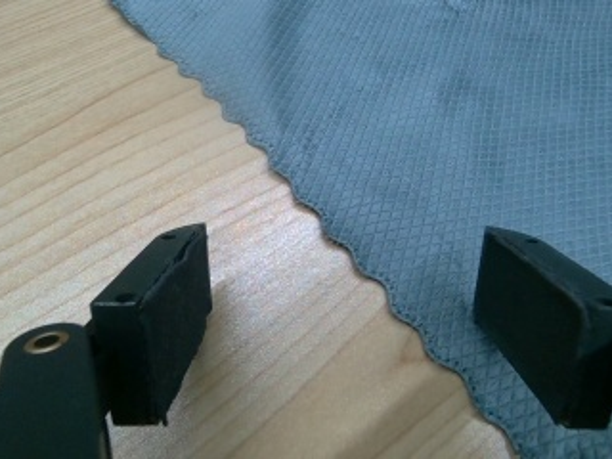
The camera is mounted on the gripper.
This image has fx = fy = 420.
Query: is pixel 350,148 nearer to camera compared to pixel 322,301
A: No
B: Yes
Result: A
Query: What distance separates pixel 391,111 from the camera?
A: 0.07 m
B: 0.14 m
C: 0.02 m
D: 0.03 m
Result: B
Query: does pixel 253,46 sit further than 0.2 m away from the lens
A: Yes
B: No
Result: B
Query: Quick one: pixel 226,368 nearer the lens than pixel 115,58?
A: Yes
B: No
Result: A
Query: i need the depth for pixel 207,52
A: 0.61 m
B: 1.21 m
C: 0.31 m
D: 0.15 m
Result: D
